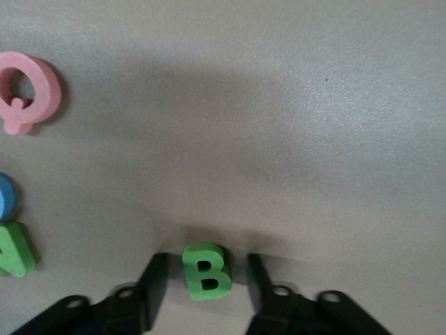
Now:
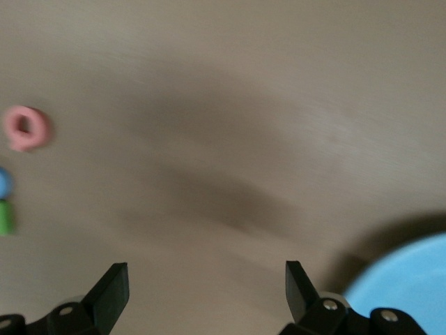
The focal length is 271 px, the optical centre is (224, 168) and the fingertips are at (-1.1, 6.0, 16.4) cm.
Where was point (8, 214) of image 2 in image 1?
[16, 240]
